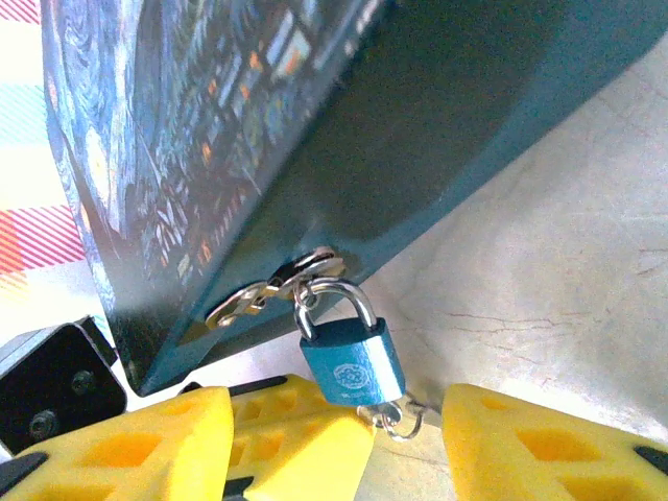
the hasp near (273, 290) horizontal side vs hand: Left
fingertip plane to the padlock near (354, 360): 0.6 inches
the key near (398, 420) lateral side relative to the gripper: Right
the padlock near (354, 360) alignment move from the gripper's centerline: 0.2 inches right, 0.0 inches up
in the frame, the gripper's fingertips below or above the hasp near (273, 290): Below
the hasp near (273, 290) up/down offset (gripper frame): 0.8 inches up
